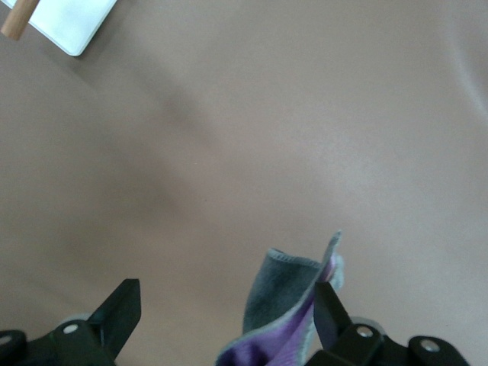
Please find the distance between the cloth at column 271, row 328 and the gripper's fingertips. (Unit: cm) Round it.
Answer:
4
